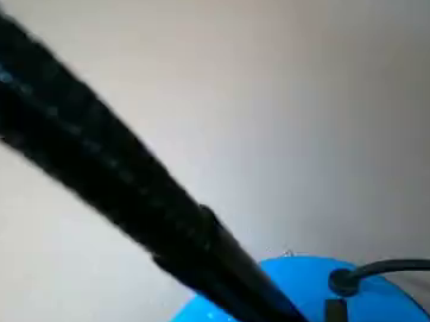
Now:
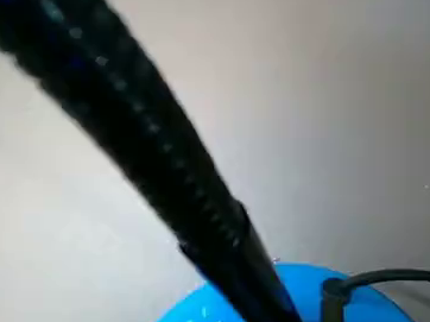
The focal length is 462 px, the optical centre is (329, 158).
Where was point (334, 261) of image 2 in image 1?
[341, 252]
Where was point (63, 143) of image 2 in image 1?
hidden
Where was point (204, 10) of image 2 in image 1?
[209, 5]
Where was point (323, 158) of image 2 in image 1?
[331, 150]
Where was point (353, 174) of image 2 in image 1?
[361, 164]
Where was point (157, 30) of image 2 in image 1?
[163, 27]
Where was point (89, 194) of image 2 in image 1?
hidden
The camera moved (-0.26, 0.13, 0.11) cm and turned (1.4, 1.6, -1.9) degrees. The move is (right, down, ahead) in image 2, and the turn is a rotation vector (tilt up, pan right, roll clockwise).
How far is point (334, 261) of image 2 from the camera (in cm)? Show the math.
In image 1: (341, 252)
Lens distortion: small
Corrected for the turn = (341, 252) rotated by (-1.4, -1.6, 1.9) degrees = (325, 264)
Disparity in x = 325 - 334 = -9 px, too small to triangulate
Estimated depth ≈ 20.6 cm
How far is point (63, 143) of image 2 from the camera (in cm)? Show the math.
In image 1: hidden, so can't triangulate
Estimated depth ≈ 26.8 cm
